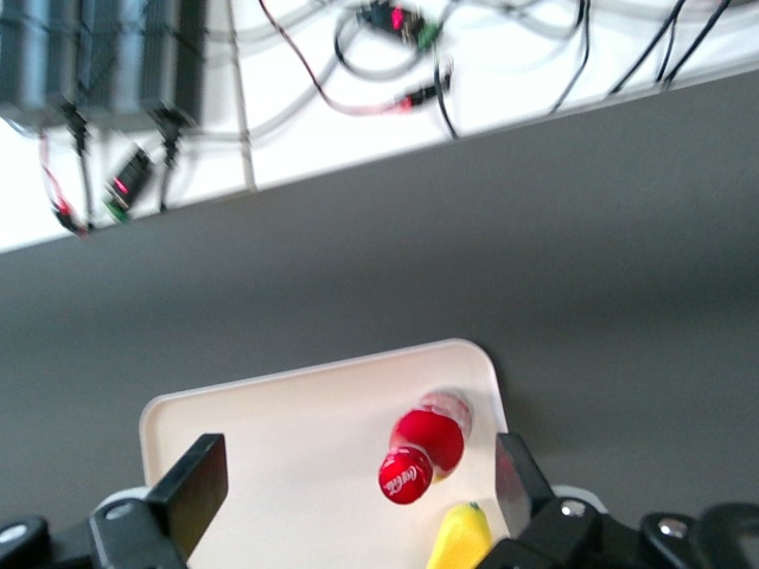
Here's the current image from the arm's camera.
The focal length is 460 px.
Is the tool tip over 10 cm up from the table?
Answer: Yes.
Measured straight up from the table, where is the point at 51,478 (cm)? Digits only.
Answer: 0.0
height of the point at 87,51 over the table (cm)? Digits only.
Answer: 5.2
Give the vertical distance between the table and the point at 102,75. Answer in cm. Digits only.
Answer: 5.2
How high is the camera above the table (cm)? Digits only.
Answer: 43.8
